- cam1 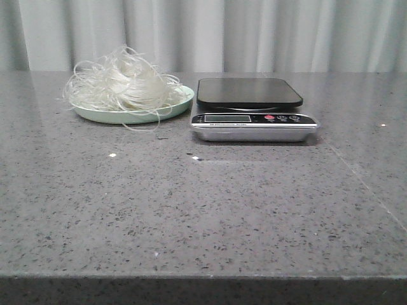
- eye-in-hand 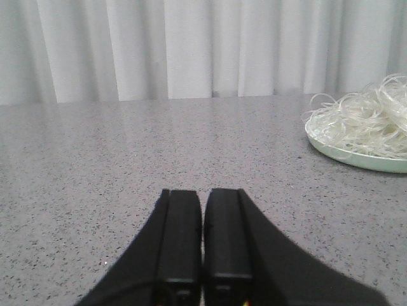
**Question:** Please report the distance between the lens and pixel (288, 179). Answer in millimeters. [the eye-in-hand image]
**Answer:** ~336 mm

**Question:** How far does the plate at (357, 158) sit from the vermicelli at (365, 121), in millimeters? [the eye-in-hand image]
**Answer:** ~43 mm

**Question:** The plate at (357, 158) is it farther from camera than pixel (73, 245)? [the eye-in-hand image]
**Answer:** yes

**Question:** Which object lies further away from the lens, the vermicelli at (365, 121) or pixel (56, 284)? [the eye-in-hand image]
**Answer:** the vermicelli at (365, 121)

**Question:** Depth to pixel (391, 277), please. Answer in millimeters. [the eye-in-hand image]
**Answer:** ~206 mm

